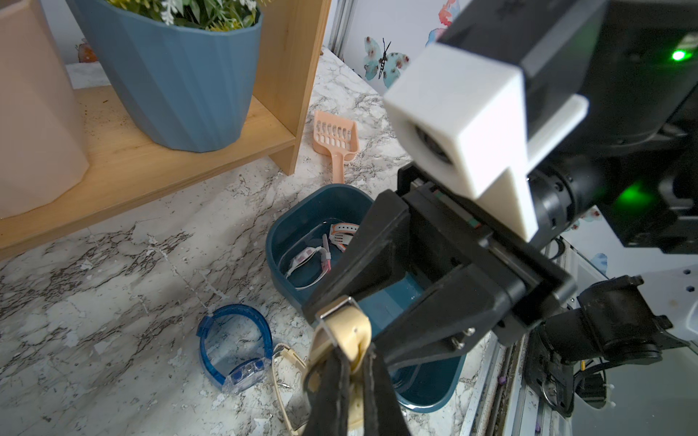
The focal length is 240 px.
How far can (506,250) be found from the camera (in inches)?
4.24

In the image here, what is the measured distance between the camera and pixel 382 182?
471mm

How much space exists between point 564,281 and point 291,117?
0.317 m

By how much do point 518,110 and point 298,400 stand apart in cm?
28.6

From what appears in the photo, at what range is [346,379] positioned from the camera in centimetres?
7.8

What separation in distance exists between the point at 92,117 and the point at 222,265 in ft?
0.603

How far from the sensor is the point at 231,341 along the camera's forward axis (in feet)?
0.826

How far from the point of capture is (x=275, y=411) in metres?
0.235

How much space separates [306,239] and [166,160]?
174 mm

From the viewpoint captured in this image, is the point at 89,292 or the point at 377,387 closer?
the point at 377,387

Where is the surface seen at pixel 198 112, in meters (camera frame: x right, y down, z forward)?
(-0.136, -0.090, 0.215)

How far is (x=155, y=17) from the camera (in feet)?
0.546

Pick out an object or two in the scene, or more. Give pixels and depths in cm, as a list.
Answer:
- watch (347, 328): 9.2 cm

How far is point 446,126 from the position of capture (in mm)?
54

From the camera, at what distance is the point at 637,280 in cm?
29.5

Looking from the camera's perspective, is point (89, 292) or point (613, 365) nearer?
point (89, 292)

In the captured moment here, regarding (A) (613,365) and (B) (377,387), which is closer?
(B) (377,387)

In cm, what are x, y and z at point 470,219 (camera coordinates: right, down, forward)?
(5.6, -0.1, 11.6)
